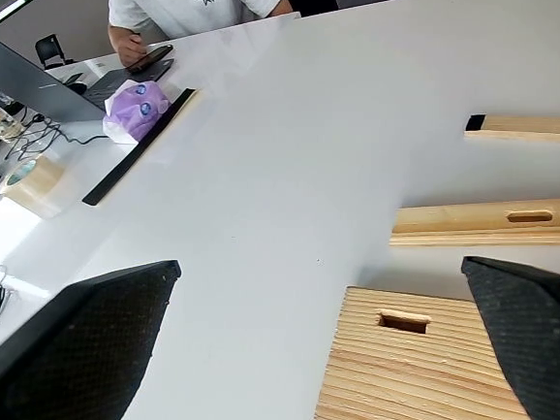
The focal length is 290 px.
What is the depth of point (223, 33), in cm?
77.9
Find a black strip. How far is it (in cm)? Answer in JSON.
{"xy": [93, 198], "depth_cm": 53.1}
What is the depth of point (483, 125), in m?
0.315
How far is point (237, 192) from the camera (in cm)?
40.8
